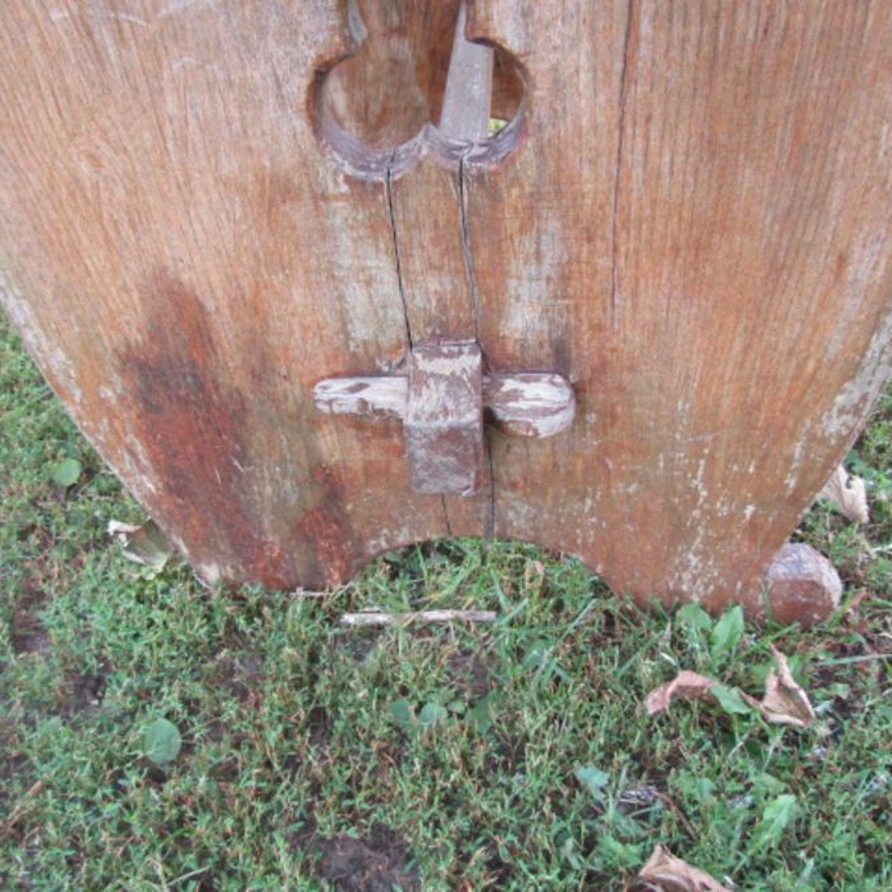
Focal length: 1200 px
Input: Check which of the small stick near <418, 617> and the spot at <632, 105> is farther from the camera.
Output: the small stick near <418, 617>
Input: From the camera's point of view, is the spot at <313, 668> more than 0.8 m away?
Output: nope
